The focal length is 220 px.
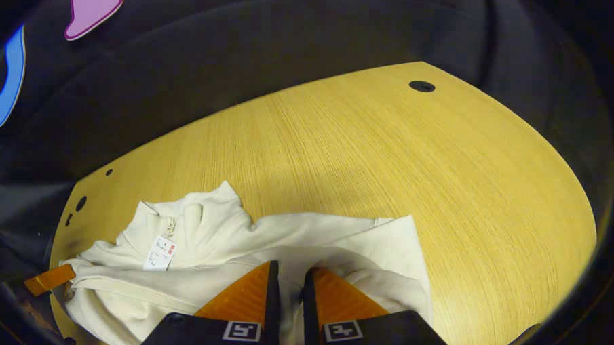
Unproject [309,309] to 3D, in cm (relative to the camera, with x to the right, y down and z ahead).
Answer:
(0.3, 7.3, 8.4)

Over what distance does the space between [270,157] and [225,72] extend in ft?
0.717

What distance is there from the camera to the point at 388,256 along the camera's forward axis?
0.542ft

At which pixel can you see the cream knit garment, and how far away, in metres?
(269,241), 0.195 metres

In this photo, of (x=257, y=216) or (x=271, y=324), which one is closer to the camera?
(x=271, y=324)

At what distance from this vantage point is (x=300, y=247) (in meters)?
0.177

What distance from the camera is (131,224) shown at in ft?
0.775

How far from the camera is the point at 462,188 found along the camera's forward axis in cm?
20.7

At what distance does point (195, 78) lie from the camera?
13.02 inches

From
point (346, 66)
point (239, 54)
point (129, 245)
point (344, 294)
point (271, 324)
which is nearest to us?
point (271, 324)

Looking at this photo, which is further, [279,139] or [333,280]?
[279,139]

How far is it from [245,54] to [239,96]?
0.112m

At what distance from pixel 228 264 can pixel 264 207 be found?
9.1cm

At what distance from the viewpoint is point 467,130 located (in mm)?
267

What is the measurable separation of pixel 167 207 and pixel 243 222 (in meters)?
0.141

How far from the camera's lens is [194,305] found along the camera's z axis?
0.461 ft

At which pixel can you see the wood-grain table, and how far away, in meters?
(391,153), 0.266 meters

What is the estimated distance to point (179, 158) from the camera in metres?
0.345

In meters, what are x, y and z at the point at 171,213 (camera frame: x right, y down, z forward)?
(-0.180, 0.063, 0.247)
